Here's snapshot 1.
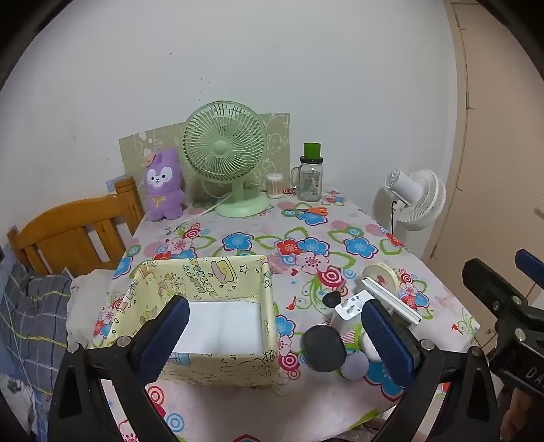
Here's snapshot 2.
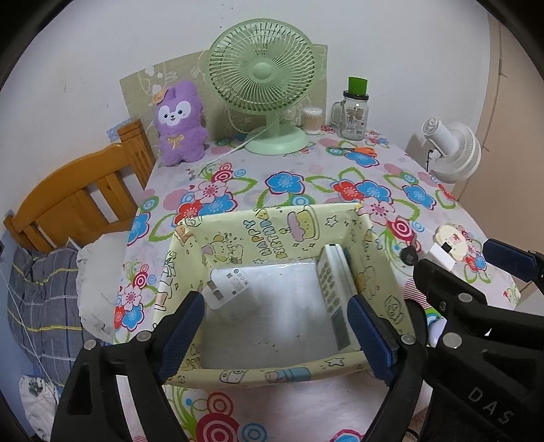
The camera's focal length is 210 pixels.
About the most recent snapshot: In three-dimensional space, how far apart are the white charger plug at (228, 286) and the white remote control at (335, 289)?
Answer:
0.107 metres
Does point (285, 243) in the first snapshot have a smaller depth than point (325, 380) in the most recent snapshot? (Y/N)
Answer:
N
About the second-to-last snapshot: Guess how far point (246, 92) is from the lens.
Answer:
0.555 metres
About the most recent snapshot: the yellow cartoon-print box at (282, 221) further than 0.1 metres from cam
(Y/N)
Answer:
Y
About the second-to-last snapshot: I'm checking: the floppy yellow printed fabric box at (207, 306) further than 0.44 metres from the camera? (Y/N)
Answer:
N
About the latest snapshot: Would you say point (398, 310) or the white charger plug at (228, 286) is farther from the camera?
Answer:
The white charger plug at (228, 286)
